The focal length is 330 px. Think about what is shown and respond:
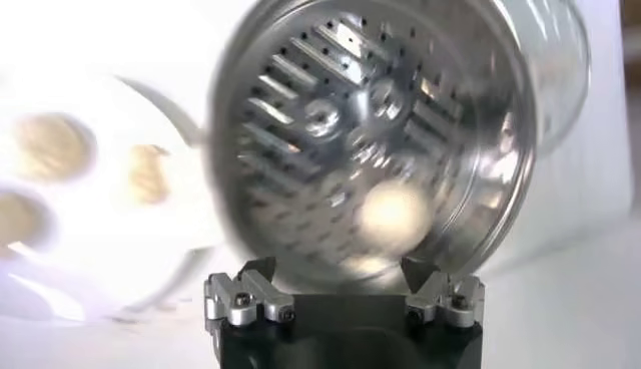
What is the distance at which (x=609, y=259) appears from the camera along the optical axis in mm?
404

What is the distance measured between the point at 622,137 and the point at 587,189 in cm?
12.7

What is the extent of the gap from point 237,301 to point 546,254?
0.47 metres

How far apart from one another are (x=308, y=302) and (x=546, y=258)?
0.43 meters

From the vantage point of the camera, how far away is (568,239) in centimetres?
45.6

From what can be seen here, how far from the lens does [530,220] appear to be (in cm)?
50.8

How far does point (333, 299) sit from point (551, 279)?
0.40 metres

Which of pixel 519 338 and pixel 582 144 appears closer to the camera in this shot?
pixel 519 338

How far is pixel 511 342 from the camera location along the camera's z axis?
0.39m

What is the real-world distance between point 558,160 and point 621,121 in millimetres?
127

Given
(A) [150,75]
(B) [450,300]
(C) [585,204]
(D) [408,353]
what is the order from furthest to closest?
(C) [585,204], (A) [150,75], (B) [450,300], (D) [408,353]

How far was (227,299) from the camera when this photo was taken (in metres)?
0.15

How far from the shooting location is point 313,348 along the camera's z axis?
12.8 centimetres

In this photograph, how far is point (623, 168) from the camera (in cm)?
49.7

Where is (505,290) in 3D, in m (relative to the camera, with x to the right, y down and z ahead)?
(0.243, 0.140, 0.437)

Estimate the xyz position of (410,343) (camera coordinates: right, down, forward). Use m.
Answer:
(0.035, 0.064, 0.133)

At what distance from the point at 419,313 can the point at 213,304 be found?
9.6 centimetres

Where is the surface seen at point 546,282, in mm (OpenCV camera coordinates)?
(290, 126, 425)

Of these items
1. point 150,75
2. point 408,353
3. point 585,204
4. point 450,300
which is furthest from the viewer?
point 585,204

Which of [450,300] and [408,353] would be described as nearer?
[408,353]

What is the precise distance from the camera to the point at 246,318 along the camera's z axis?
0.462 ft

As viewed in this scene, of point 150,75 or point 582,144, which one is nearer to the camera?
point 150,75

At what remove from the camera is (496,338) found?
0.40m
